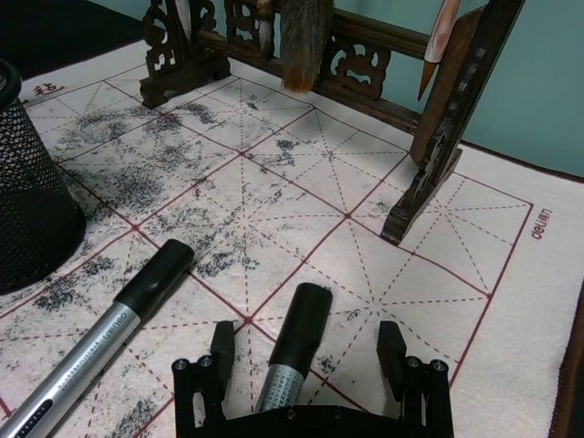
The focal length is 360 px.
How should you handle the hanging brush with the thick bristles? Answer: Grip it gently by its handle rather than the bristles, and lift it off the stand slowly so the stand doesn't tip.
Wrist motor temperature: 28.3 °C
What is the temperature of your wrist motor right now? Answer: 28.3 °C
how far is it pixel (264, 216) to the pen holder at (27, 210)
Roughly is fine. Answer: Approx. 0.13 metres.
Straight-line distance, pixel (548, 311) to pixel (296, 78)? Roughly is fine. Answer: Approx. 0.21 metres.
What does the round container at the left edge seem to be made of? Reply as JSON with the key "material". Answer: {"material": "metal mesh"}
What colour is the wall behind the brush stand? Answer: The wall is a muted blue-green.
